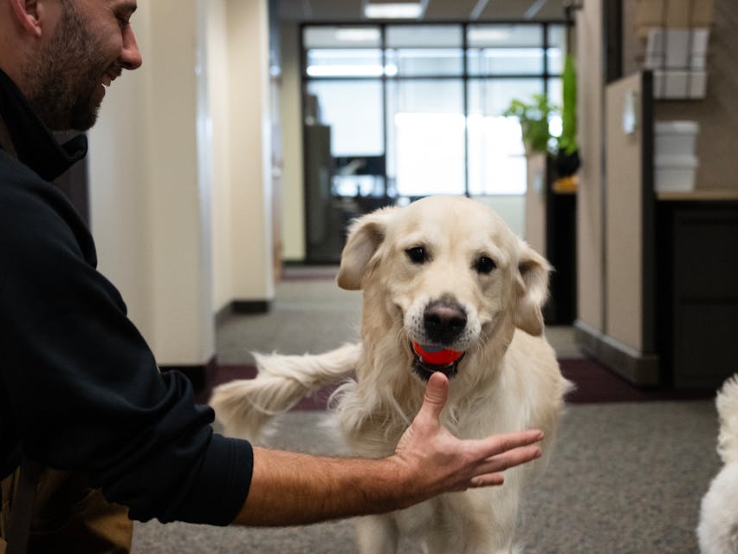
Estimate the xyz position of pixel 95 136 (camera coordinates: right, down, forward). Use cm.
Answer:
(-98, -50, 348)

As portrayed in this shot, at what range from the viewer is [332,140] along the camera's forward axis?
1397cm

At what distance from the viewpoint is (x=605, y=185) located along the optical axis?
4944mm

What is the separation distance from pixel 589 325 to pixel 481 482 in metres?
4.25

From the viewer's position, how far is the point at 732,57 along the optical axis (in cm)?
483

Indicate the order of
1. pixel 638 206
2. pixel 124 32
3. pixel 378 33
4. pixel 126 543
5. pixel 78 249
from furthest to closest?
pixel 378 33 → pixel 638 206 → pixel 126 543 → pixel 124 32 → pixel 78 249

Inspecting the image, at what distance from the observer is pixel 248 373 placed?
5110 mm

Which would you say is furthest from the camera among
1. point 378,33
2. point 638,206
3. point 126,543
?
point 378,33

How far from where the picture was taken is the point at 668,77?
15.3ft

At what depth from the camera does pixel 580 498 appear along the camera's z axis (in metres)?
2.92

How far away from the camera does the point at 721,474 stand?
2166mm

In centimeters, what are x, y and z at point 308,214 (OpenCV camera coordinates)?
(-88, -91, 1405)

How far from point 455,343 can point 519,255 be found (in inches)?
12.9

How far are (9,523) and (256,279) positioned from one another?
23.4 ft

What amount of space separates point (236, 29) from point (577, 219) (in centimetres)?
363

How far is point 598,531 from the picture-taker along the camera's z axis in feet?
8.59

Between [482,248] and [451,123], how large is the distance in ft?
41.1

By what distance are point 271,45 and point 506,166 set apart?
505cm

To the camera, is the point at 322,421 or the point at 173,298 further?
the point at 173,298

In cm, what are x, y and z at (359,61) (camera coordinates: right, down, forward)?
(-13, -311, 1388)

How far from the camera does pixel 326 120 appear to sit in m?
13.9

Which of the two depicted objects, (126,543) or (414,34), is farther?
(414,34)
